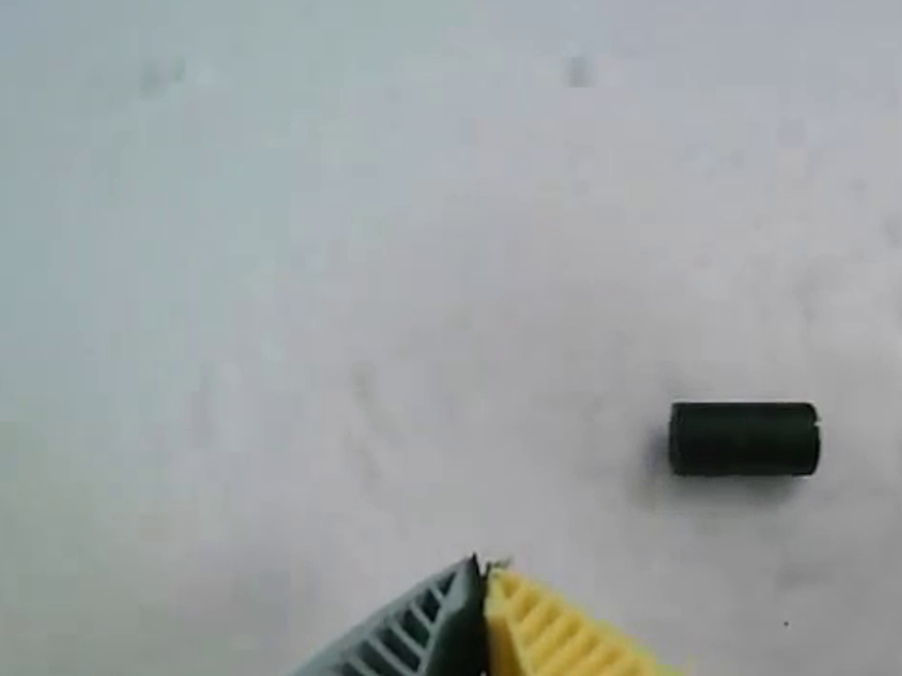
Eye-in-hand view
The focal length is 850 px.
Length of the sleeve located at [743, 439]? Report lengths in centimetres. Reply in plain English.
The true length of the sleeve located at [743, 439], not its pixel size, is 4 cm.
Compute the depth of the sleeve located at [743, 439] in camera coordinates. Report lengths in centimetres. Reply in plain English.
From where the picture was taken, the sleeve located at [743, 439] is about 22 cm away.
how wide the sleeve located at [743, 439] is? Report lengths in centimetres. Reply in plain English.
A gripper closing on the sleeve located at [743, 439] needs an opening of about 2 cm.
